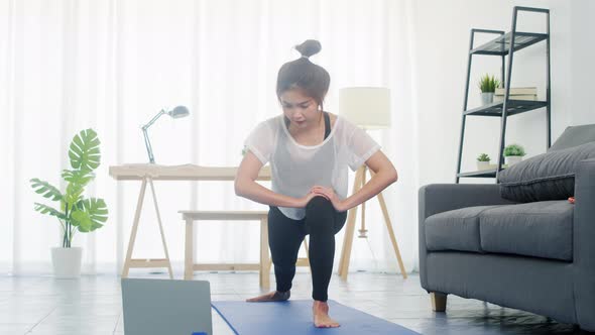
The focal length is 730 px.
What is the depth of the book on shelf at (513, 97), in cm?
420.7
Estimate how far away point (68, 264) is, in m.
4.793
